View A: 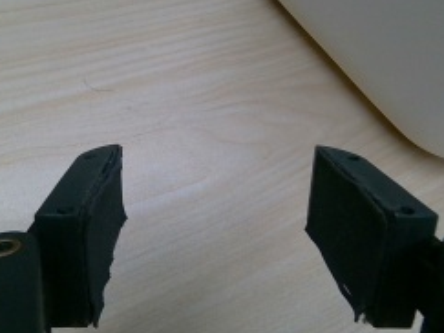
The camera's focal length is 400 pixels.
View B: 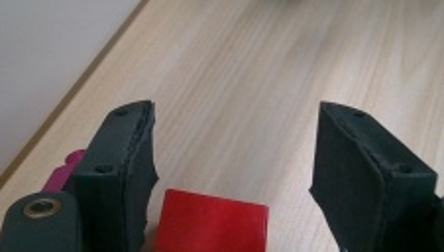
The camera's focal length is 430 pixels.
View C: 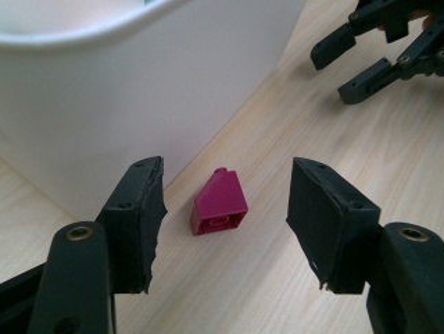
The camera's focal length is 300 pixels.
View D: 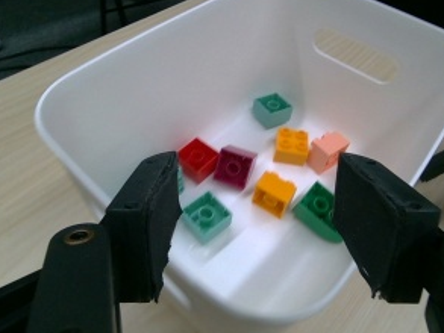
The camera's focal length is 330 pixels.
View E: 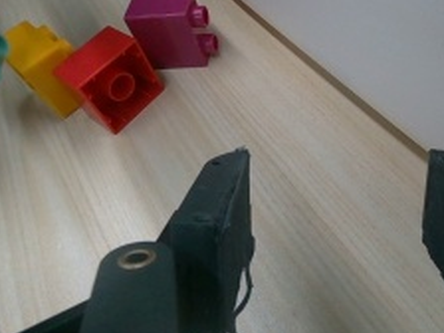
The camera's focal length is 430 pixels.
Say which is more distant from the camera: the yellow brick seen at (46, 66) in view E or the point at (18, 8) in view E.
the point at (18, 8) in view E
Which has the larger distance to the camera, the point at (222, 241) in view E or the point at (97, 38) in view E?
the point at (97, 38) in view E
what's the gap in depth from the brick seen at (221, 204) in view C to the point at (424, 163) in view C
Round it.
9 centimetres
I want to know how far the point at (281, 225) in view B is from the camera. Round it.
16 centimetres
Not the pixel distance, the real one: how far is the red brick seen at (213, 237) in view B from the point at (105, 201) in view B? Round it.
5 centimetres
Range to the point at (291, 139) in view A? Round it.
18 centimetres
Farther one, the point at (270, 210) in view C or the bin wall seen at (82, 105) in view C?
the point at (270, 210) in view C
